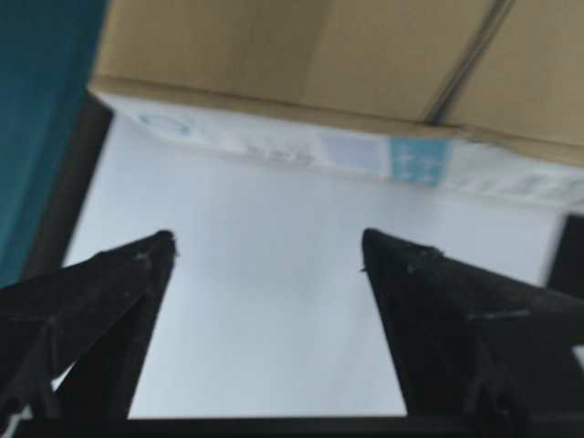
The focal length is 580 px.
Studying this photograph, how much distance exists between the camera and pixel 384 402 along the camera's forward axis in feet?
0.912

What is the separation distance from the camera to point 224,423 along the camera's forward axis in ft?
0.254

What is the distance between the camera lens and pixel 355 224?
11.81 inches

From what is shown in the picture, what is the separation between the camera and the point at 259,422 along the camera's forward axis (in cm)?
7.8

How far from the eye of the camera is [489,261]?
0.272 meters
